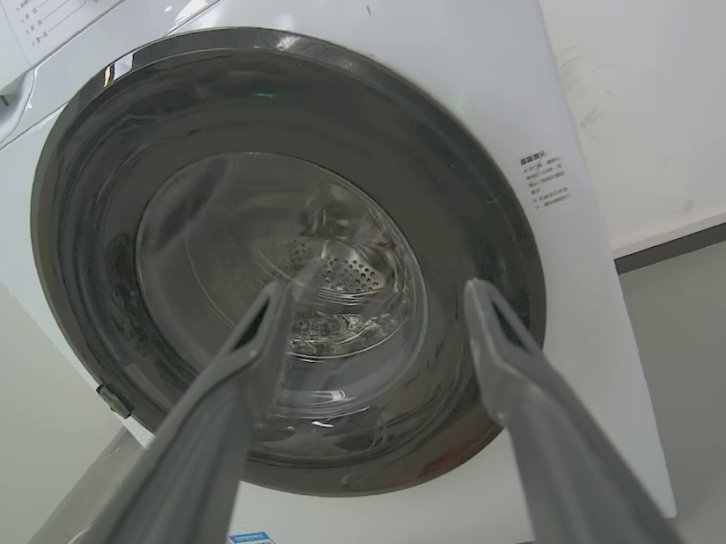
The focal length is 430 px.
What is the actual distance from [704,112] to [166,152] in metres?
0.854

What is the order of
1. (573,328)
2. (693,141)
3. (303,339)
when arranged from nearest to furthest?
(573,328)
(303,339)
(693,141)

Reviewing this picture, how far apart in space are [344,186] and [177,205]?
16.8 centimetres

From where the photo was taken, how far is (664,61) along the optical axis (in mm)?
699

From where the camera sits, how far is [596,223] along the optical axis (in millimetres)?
339

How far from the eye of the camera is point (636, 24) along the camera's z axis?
684mm

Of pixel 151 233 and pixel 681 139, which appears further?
pixel 681 139

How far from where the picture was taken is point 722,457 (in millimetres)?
560

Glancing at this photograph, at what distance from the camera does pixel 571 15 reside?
0.699 m

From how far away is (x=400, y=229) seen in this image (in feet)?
1.191

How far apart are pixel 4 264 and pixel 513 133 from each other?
55.3cm

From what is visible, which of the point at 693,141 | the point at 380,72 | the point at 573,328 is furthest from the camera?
the point at 693,141

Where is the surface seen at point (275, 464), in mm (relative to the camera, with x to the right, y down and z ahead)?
(-109, 237, 533)

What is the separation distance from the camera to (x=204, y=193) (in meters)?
0.419

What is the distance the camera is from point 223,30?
31.7cm

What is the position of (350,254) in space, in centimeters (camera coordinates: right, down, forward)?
(-1.3, -1.8, 45.2)

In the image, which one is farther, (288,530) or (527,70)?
(288,530)

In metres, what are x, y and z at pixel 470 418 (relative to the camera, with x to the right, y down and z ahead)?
(0.102, 0.140, 0.411)

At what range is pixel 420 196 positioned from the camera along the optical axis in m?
0.336

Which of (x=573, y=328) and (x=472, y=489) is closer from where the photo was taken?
(x=573, y=328)

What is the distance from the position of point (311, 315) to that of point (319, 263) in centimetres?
7.0

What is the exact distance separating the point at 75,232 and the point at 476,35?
39.3 centimetres

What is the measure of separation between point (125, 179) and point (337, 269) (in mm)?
217
